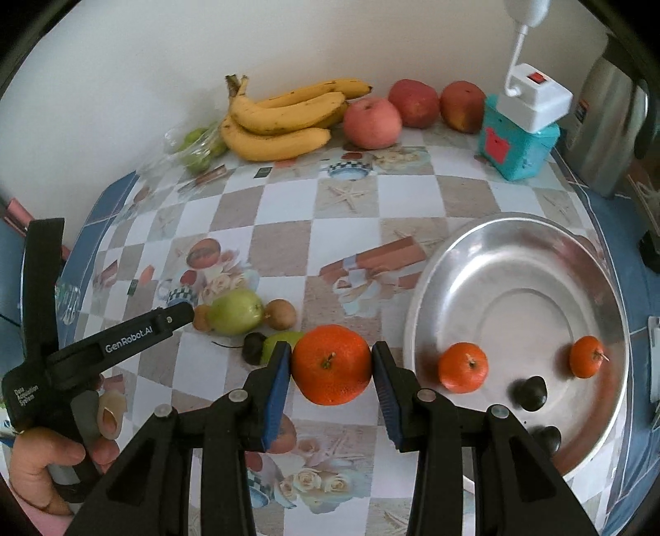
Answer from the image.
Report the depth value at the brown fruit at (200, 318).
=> 20.9 centimetres.
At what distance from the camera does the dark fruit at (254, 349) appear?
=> 19.0 centimetres.
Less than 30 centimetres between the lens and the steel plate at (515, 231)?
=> Yes.
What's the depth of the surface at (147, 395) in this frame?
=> 20.7 centimetres.
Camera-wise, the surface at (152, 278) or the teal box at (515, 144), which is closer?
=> The teal box at (515, 144).
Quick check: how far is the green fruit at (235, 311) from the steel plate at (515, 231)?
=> 25.0 centimetres.
